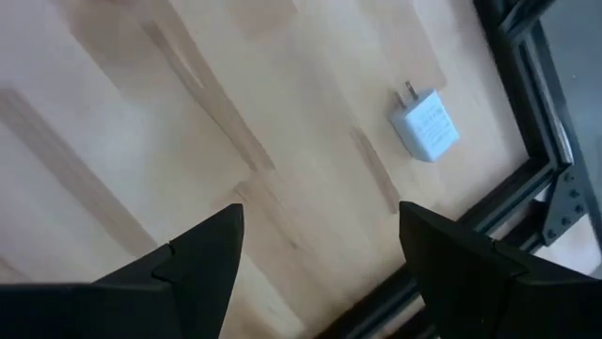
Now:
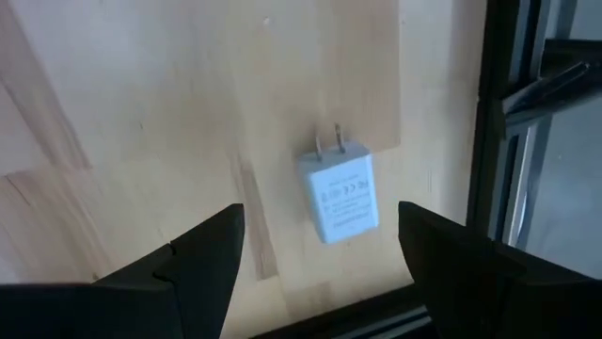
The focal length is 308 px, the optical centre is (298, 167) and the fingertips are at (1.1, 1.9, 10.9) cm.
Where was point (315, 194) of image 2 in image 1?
[413, 128]
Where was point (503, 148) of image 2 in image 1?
[517, 54]
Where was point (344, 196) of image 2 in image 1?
[431, 122]
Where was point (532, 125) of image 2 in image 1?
[529, 30]
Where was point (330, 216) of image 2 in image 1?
[428, 139]
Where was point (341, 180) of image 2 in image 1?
[425, 113]
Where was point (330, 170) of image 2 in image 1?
[416, 110]
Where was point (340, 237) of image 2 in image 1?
[439, 153]
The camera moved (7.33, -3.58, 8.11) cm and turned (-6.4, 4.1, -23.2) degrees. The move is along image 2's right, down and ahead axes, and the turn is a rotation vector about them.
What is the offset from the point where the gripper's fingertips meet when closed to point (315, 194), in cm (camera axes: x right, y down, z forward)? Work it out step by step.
Same point in image 1: (413, 128)
Lens distortion: small
With the camera's turn undone = (413, 128) rotated by (6.4, -4.1, 23.2) degrees = (403, 139)
Disparity in x = 403 − 315 = 88 px
Pixels from centre = 403 − 298 = 105 px
Depth = (focal length × move right − pixels from centre × move ahead) / disparity = (308 × 7.33 − 105 × 8.11) / 88 = (2257.64 − 851.55) / 88 = 1406.09 / 88 = 16.0 cm
Right of the camera = (x − centre x) × depth / focal length = (315 − 298) × 16.0 / 308 = 0.9 cm
Down from the camera = (y − centre y) × depth / focal length = (194 − 167) × 16.0 / 308 = 1.4 cm
Offset = (right, down, depth) − fingertips = (0.9, 1.4, 16.0) − (1.1, 1.9, 10.9) = (-0.2, -0.5, 5.1) cm
Would closing now pinch that exact spot? no
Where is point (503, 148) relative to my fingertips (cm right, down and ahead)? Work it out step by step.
Same point in image 1: (517, 54)
Lens distortion: small
With the camera's turn undone = (517, 54) rotated by (6.4, -4.1, 23.2) degrees = (524, 112)
Disparity in y = 112 − 148 = -36 px
Pixels from centre = 112 − 167 = -55 px
Depth = (focal length × move down − pixels from centre × move ahead) / disparity = (308 × (-3.58) − (-55) × 8.11) / (-36) = (-1102.64 − (-446.05)) / (-36) = -656.59 / (-36) = 18.2 cm
Right of the camera ≈ 12.3 cm
Down from the camera ≈ -1.1 cm
Offset = (right, down, depth) − fingertips = (12.3, -1.1, 18.2) − (1.1, 1.9, 10.9) = (11.2, -3.0, 7.3) cm
Would closing now pinch that exact spot? no
